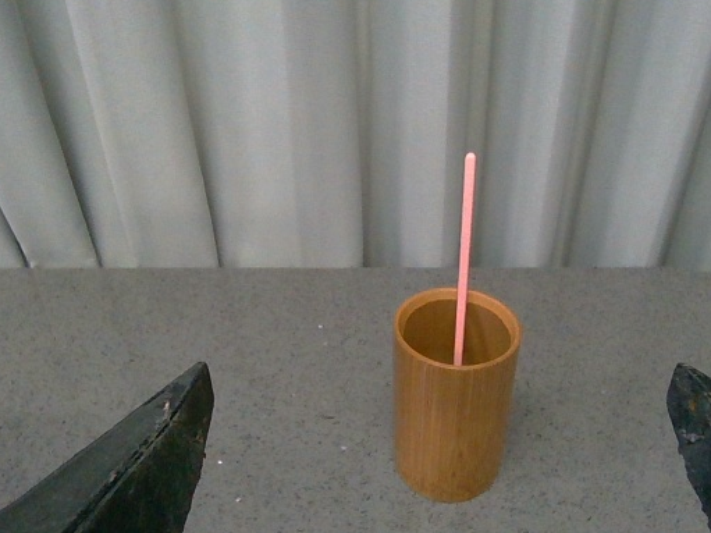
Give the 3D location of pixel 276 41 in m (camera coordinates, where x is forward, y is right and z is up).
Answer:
(0.517, -0.074, 0.211)

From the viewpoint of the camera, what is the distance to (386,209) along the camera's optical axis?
644 millimetres

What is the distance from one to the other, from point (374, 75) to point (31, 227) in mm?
420

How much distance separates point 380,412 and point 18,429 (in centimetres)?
29.6

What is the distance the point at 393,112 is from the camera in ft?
1.90

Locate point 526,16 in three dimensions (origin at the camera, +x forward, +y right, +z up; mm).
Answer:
(526, 168, 245)

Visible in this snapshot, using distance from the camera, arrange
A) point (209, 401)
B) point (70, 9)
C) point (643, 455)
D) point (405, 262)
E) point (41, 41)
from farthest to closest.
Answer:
point (405, 262)
point (41, 41)
point (70, 9)
point (643, 455)
point (209, 401)

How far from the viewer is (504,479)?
403 millimetres

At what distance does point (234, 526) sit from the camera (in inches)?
15.05

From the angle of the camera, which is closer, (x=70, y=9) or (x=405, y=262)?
(x=70, y=9)

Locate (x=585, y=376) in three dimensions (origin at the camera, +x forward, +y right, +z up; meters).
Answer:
(0.488, 0.206, -0.099)

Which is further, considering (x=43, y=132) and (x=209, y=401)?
(x=43, y=132)

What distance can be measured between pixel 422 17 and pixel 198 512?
1.503 feet

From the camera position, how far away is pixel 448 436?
0.35 m

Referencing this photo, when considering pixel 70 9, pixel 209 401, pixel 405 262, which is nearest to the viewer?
pixel 209 401

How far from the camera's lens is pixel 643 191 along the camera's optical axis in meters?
0.60

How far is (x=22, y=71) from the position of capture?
549 mm

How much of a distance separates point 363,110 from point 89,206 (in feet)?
1.09

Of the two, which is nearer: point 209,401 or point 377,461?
point 209,401

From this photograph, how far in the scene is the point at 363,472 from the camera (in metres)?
0.41

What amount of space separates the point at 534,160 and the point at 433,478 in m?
0.36

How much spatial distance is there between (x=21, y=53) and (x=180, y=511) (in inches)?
23.38

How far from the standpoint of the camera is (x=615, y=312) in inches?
22.29
